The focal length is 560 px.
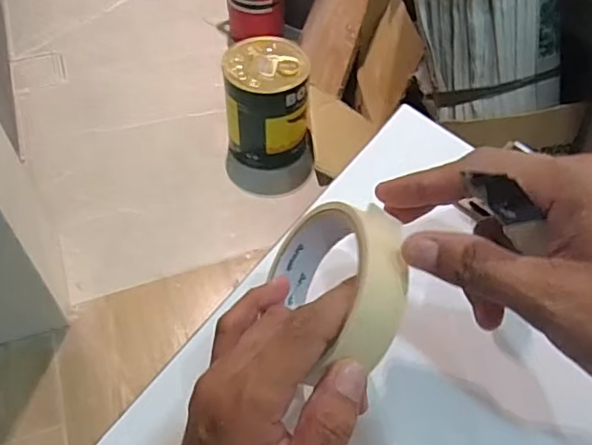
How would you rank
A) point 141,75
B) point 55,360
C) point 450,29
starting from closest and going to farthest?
point 450,29 → point 55,360 → point 141,75

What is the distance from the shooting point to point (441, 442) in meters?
0.303

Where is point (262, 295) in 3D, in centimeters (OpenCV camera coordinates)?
(-1.8, 3.9, 29.6)

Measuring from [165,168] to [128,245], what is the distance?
0.169m

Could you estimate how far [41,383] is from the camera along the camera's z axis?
857mm

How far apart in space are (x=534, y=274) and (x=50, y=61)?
4.516 feet

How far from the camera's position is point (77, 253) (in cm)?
96.1

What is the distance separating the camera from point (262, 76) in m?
0.999

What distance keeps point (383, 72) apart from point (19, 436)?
2.588 feet

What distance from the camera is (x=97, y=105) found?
1.263 metres

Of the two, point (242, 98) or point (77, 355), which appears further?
point (242, 98)

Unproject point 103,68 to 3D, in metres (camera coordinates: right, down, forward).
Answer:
(-0.450, -0.361, 1.298)

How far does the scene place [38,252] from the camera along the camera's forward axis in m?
0.831

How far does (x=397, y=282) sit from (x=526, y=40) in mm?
554

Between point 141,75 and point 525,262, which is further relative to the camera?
point 141,75

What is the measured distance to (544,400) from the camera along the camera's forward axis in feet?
1.019

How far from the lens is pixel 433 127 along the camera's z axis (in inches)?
15.05

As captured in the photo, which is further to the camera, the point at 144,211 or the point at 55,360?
the point at 144,211

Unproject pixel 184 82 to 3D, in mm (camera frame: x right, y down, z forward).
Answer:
(-266, -333, 1323)

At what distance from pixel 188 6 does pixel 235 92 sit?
47.2cm

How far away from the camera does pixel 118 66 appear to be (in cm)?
130.6

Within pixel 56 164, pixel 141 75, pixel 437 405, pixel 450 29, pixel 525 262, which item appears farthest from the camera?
pixel 141 75

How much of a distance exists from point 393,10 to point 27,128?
2.566ft
